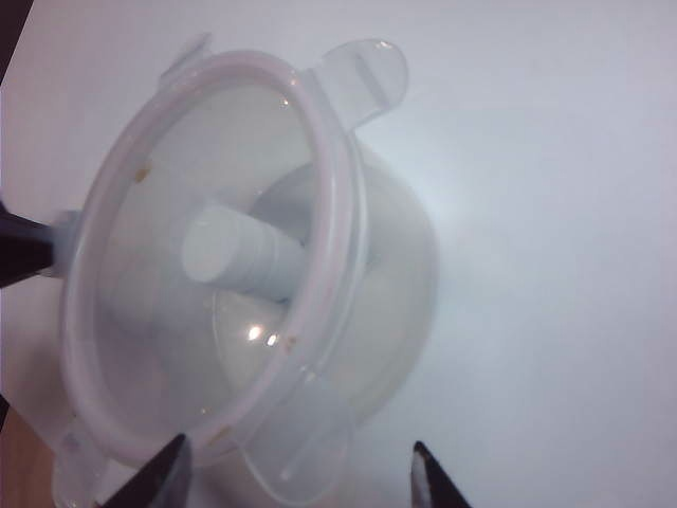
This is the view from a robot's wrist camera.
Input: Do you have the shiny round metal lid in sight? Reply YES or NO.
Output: NO
